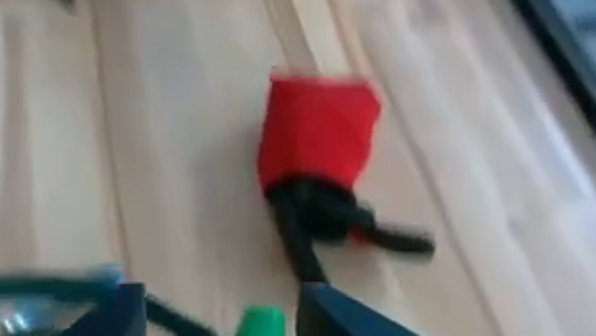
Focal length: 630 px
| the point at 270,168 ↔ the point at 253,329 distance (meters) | 0.211 |
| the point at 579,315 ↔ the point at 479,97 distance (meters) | 0.173 |
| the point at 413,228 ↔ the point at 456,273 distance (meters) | 0.038 |
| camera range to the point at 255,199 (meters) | 0.417 |
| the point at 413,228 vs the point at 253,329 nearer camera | point at 253,329 |
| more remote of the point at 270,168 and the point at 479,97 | point at 479,97 |
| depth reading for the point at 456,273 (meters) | 0.416 |
